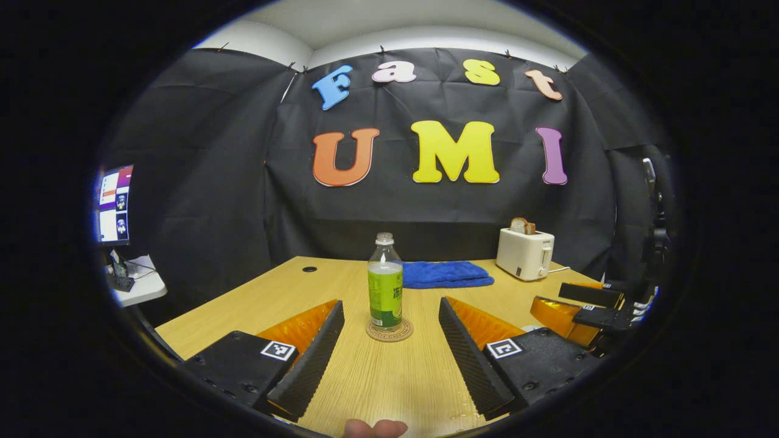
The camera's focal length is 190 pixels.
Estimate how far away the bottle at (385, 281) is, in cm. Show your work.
Actual span ~ 5.2 cm
Edge pixels: (368, 281), (402, 281)
Span in pixels = 402 - 368 = 34 px
Depth = focal length * actual span / span in pixels = 190 * 5.2 / 34 = 29.1 cm
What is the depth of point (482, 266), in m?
0.64
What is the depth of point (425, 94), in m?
0.67
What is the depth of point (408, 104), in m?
0.69
